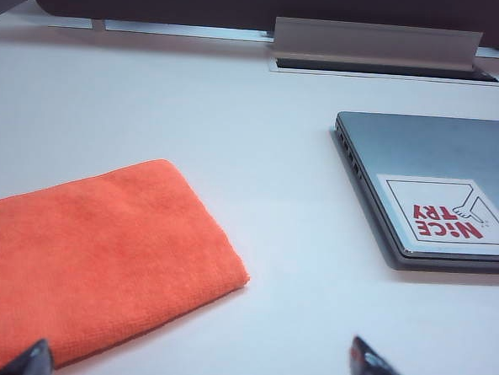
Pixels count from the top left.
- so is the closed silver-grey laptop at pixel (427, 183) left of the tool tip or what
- Nope
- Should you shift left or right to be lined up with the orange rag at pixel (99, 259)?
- Left for the orange rag at pixel (99, 259).
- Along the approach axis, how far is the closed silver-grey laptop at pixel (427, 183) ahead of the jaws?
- About 24.4 cm, forward only.
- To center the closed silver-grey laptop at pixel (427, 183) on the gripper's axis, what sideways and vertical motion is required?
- Move 17.7 cm to the right and 7.4 cm down.
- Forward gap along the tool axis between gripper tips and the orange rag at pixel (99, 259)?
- I'd say 13.8 cm.
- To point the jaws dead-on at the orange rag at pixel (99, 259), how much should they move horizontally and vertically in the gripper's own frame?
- The sideways and vertical offset from the gripper's axis to the orange rag at pixel (99, 259) is 8.3 cm to the left and 7.9 cm down.
